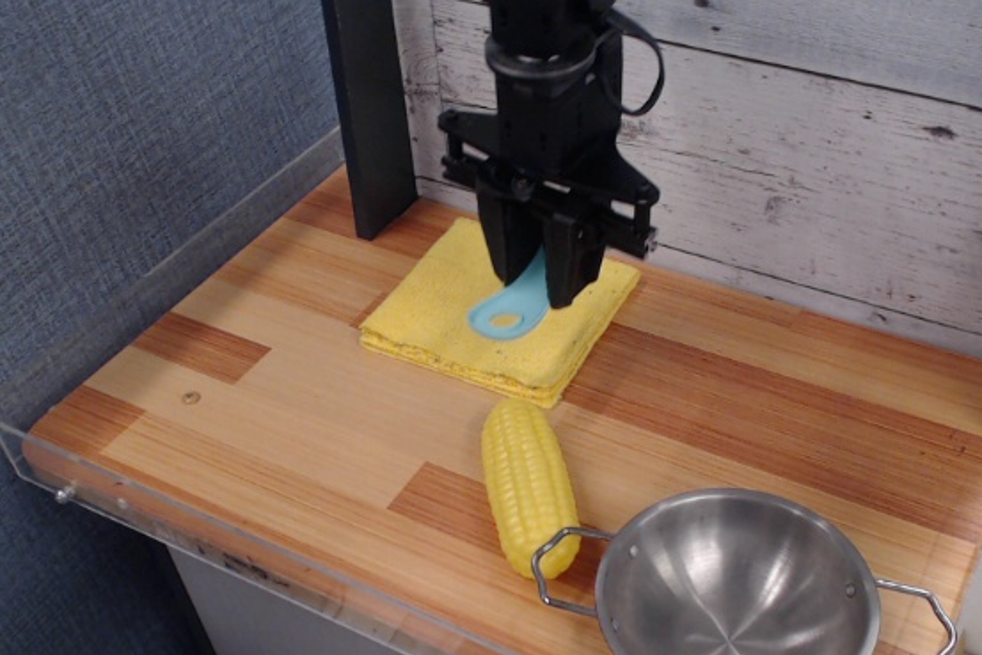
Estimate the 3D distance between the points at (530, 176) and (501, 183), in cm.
2.6
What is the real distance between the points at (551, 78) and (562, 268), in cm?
8.2
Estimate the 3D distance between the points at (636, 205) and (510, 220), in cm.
6.8
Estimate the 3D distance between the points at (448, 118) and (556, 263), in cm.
7.5
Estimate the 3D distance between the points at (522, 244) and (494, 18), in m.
0.109
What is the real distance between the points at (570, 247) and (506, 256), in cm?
4.3
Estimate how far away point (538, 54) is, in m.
0.380
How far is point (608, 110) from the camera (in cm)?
42.3
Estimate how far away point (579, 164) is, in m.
0.417
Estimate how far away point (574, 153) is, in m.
0.415
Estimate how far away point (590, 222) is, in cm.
42.4
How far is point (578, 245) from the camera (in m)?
0.424
